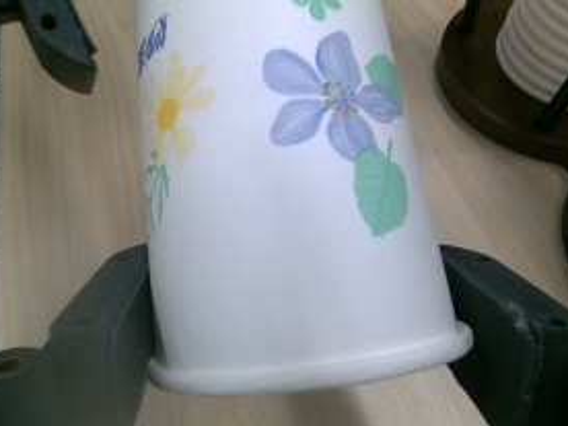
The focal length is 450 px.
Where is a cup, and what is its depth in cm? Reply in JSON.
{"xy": [301, 287], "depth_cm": 5.6}
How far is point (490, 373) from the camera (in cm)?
7.0
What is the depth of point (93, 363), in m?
0.059
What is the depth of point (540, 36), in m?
0.174
